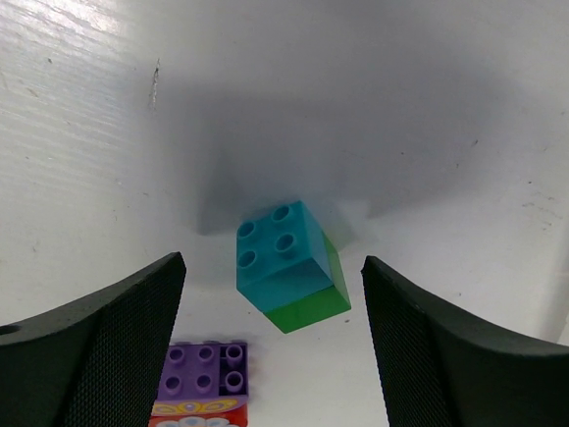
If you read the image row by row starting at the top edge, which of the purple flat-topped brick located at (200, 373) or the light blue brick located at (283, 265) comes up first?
The light blue brick.
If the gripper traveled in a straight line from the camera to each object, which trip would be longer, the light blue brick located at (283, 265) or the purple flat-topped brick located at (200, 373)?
The purple flat-topped brick.
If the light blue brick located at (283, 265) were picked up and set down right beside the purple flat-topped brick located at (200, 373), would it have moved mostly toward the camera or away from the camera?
Away from the camera.
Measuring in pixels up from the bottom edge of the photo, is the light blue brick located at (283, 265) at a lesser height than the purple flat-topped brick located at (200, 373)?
No.
